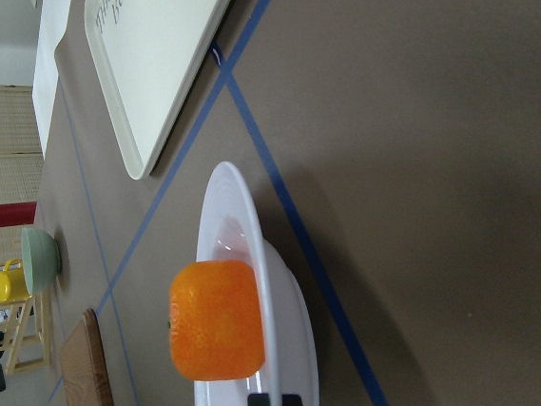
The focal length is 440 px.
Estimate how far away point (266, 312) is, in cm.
16.2
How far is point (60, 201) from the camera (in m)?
0.835
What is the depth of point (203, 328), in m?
0.195
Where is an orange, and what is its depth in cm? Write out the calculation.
Location: (216, 340)
Edge pixels: (210, 262), (219, 379)
Span in pixels = sqrt((219 - 210)^2 + (379 - 262)^2) = 117 px
True span: about 5.3 cm
Distance from the camera = focal length * true span / span in pixels = 440 * 5.3 / 117 = 19.9 cm
